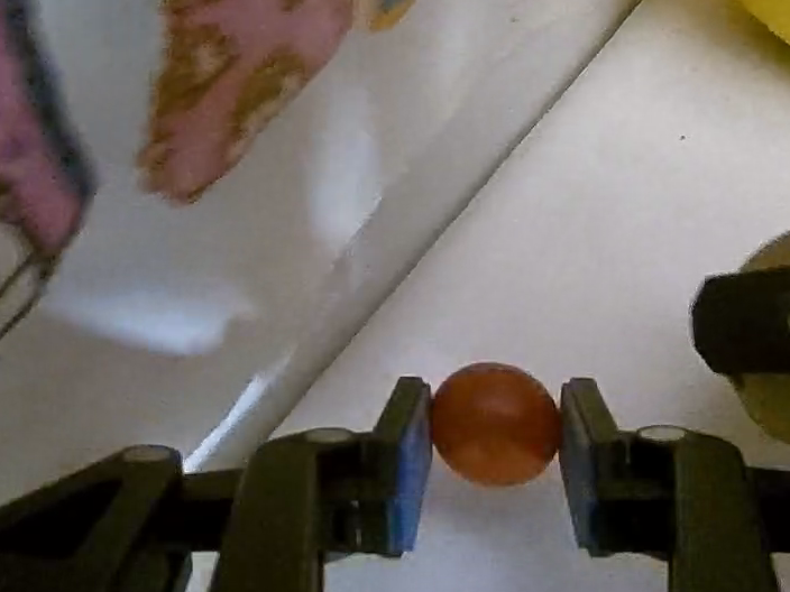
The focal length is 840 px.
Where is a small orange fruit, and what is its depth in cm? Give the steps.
Pixel: (496, 437)
Opposite edges: (495, 363), (495, 487)
Size in pixels = 487 - 363 = 124 px
Actual size: about 2.3 cm
Depth = focal length * actual size / size in pixels = 840 * 2.3 / 124 = 15.6 cm
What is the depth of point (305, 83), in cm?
13.6
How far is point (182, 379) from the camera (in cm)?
13.0
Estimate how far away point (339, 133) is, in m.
0.154
